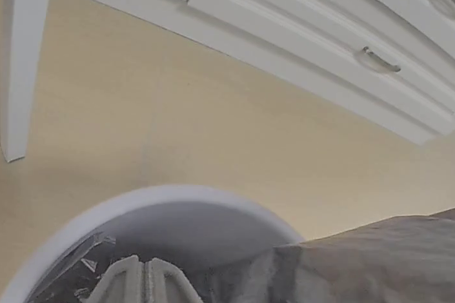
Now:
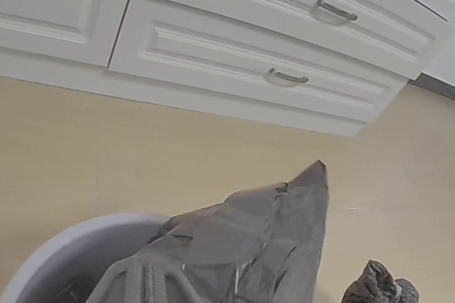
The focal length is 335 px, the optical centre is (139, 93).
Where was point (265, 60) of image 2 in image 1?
[362, 35]
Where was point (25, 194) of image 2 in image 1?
[67, 124]
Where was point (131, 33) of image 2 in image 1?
out of view
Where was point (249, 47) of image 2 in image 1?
[350, 15]
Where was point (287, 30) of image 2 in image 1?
[397, 7]
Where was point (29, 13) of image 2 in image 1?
out of view
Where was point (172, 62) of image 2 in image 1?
[260, 12]
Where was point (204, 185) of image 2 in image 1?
[264, 158]
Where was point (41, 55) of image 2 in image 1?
out of view
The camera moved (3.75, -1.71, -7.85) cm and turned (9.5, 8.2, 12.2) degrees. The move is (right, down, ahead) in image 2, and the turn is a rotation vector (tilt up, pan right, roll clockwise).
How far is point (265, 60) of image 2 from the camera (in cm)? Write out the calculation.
Same point in image 1: (362, 35)
Lens distortion: too large to triangulate
Depth ~ 69.5 cm
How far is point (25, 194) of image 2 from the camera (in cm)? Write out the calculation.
Same point in image 1: (67, 124)
Lens distortion: too large to triangulate
Depth ~ 51.0 cm
